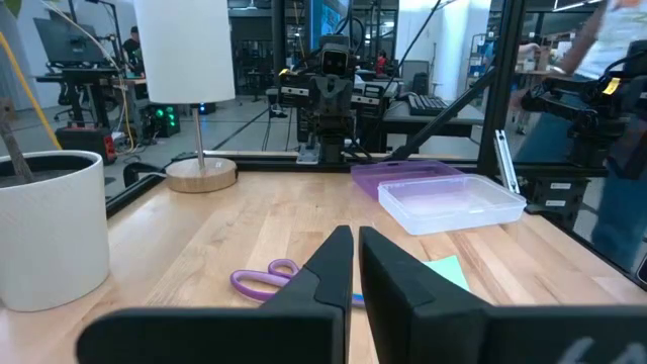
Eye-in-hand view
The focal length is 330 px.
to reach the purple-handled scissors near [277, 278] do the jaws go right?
Nope.
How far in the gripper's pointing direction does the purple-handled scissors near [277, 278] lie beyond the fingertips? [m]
0.219
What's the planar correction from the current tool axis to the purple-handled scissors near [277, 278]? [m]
left by 0.067, down by 0.173
